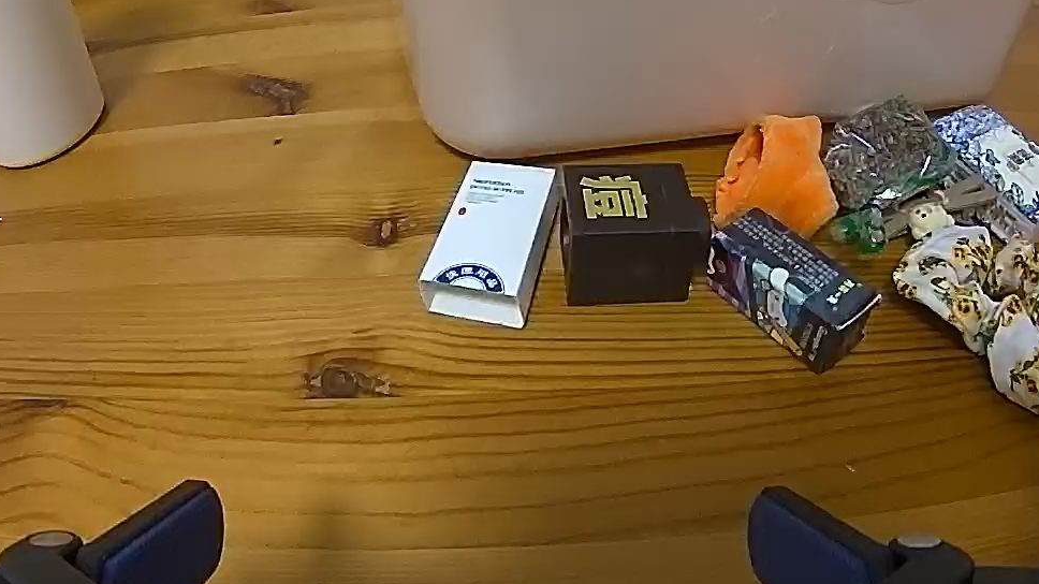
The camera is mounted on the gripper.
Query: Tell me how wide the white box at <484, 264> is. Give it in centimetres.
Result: 3.4
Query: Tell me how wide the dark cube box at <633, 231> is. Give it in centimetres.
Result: 4.5
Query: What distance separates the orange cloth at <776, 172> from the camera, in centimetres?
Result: 25.1
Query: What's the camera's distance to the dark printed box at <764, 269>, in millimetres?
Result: 232
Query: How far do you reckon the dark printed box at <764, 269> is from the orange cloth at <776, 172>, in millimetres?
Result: 40
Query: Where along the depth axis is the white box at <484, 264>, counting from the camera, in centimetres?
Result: 24.8
